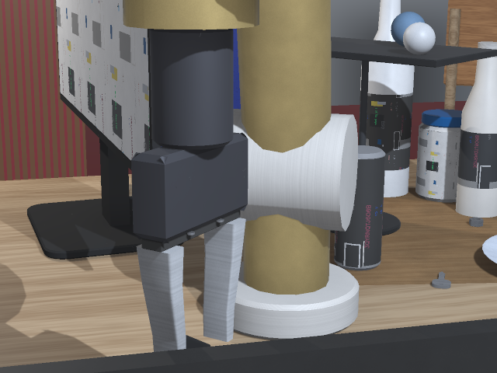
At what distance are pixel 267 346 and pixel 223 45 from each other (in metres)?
0.19

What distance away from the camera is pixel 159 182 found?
541 millimetres

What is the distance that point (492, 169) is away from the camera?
121.2 centimetres

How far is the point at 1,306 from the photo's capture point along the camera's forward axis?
2.999ft

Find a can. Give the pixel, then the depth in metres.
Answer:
[365, 214], 1.001 metres

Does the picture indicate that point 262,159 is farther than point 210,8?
Yes

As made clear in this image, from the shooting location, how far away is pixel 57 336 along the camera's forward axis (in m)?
0.84

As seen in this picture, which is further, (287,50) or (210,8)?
(287,50)

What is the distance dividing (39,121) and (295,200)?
90.32 inches

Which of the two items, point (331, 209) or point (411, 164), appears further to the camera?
point (411, 164)

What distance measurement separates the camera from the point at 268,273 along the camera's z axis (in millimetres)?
854

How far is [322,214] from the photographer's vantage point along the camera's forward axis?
2.694ft

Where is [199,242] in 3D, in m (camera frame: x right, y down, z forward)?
(-0.060, 0.069, 1.117)

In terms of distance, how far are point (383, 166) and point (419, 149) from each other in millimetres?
324

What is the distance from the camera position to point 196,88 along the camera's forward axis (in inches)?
21.55

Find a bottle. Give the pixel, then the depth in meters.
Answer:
(479, 143), 1.204 meters

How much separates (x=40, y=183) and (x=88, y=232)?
12.20 inches

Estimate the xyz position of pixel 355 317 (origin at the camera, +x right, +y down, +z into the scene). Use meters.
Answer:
(0.103, 0.126, 0.875)

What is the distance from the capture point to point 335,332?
848 millimetres
